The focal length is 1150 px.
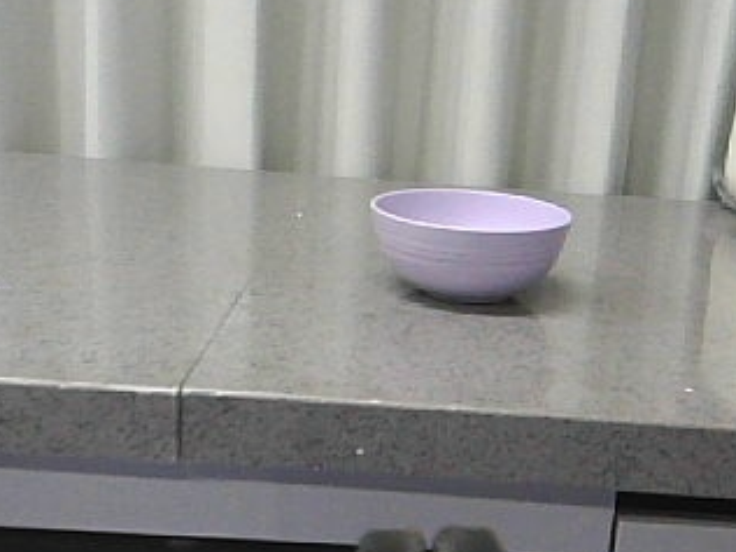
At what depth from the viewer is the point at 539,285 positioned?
0.807 m

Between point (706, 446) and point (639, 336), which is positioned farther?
point (639, 336)

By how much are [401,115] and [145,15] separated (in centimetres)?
27.6

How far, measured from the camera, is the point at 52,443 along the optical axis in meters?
0.585

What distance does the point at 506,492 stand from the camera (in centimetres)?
59.0

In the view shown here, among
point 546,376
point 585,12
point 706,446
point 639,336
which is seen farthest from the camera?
point 585,12

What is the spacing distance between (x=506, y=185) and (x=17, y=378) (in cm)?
71.8

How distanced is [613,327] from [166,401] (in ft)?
0.957

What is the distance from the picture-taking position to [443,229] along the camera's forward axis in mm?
708

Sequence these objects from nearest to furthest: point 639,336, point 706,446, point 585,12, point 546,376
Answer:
1. point 706,446
2. point 546,376
3. point 639,336
4. point 585,12

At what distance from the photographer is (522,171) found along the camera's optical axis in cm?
122.1

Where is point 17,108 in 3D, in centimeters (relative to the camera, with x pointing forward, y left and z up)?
(123.3, 36.1, 17.2)

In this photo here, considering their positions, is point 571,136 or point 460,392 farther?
point 571,136

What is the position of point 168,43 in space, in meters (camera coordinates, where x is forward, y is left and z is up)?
(1.221, 0.204, 0.239)

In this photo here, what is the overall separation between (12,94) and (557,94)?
561 mm

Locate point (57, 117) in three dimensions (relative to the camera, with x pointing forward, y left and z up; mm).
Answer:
(1247, 325, 165)

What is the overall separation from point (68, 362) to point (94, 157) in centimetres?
63.4

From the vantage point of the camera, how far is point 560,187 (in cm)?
121.9

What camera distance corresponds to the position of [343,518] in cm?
60.1

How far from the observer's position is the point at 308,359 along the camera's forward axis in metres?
0.631

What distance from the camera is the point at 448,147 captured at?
47.49 inches

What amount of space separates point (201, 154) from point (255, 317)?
21.75 inches

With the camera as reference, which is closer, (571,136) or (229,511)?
(229,511)
